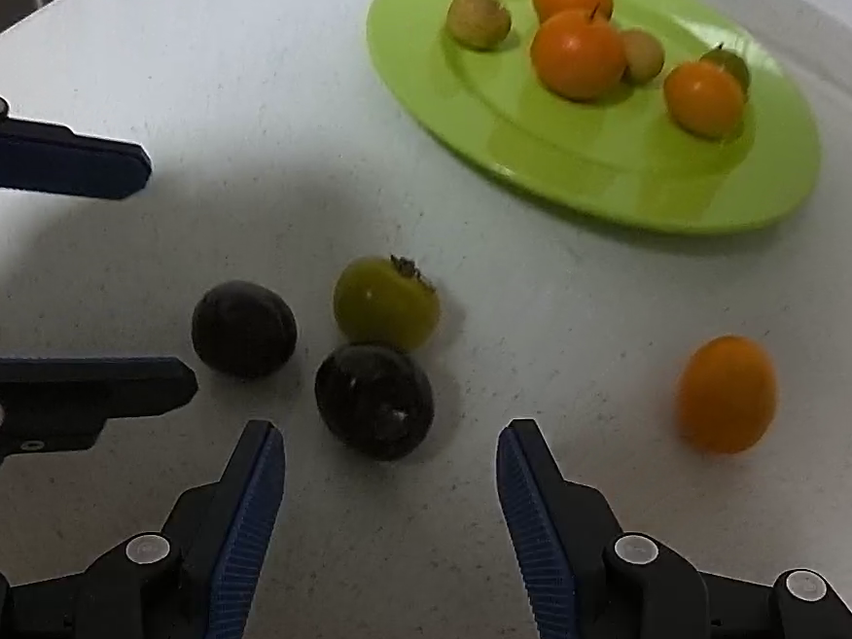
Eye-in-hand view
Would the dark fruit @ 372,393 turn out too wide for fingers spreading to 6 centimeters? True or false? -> false
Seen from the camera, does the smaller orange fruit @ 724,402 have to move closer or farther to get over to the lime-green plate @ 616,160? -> farther
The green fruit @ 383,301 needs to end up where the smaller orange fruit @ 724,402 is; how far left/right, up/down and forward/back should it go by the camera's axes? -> right: 9.3 centimeters / down: 2.8 centimeters / back: 1.4 centimeters
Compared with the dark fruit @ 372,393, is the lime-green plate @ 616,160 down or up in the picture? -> up
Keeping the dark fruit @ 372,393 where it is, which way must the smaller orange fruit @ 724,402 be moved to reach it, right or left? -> left
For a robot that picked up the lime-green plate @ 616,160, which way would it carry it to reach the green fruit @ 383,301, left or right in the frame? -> left
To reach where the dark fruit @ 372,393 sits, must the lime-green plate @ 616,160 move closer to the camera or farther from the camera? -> closer
